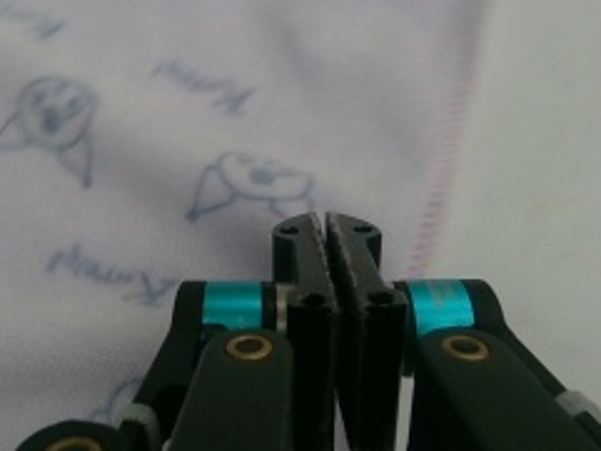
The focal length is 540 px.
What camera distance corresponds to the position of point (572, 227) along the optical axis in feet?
0.452

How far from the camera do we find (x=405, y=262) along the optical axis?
0.411ft

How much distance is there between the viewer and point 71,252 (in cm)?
9.7

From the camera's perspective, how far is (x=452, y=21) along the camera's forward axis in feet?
0.539

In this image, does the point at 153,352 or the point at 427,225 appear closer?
the point at 153,352

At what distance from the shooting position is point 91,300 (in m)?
0.093

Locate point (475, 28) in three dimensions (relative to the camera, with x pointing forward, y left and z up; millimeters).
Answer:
(164, -51, 58)

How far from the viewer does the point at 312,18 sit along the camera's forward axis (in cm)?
15.7

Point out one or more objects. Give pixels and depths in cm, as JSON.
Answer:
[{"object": "pink-stitched hem", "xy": [445, 193], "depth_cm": 13.7}]

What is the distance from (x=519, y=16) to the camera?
0.555 feet

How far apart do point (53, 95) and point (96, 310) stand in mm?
67

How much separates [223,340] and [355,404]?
0.92 inches

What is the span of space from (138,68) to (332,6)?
60mm

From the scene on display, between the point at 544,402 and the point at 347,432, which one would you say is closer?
the point at 544,402

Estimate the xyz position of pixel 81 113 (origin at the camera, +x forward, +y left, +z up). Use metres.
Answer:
(0.131, 0.054, 0.028)

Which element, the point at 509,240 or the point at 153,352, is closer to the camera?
the point at 153,352

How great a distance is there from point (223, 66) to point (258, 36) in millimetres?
15

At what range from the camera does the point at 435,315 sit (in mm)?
80
